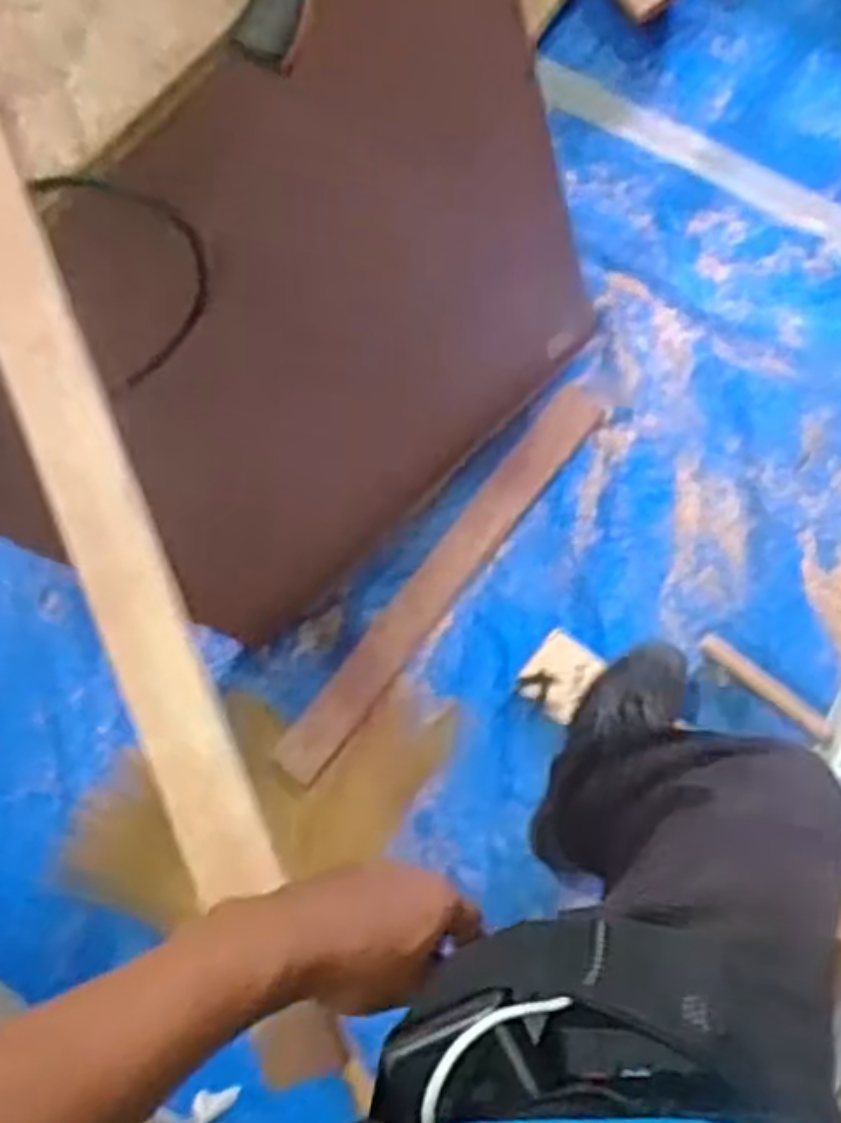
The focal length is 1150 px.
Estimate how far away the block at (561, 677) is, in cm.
145.9
